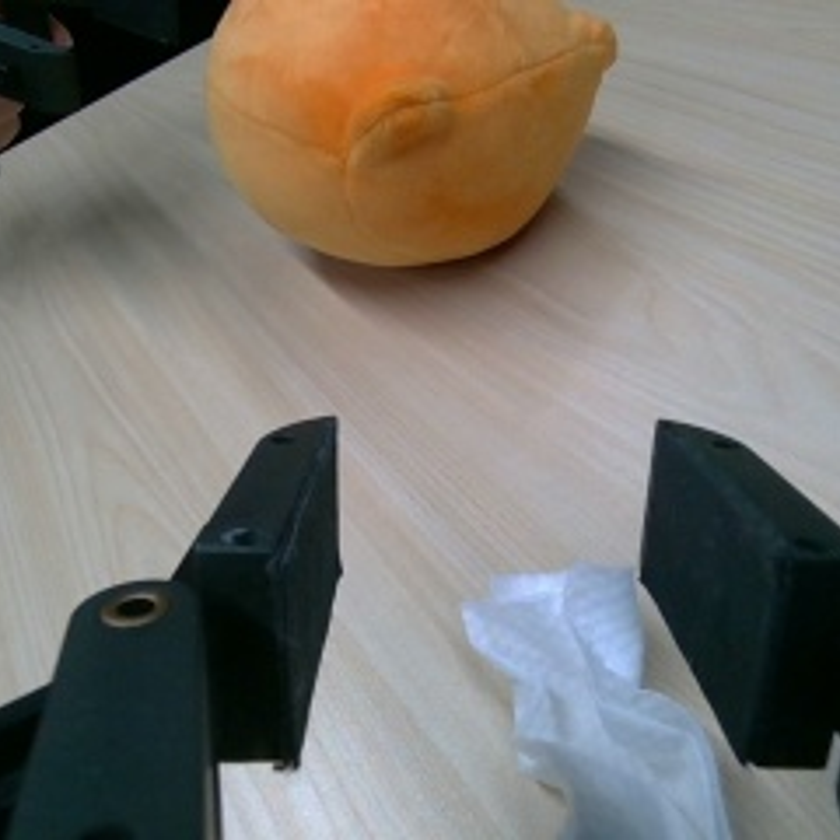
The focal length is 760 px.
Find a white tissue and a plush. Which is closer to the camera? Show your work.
White tissue: at (614, 743), depth ≈ 14.4 cm
Plush: at (400, 106), depth ≈ 21.8 cm
Depths: 14.4 < 21.8
Closer to the camera: white tissue
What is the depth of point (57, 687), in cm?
5.8
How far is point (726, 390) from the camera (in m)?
0.218
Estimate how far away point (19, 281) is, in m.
0.390
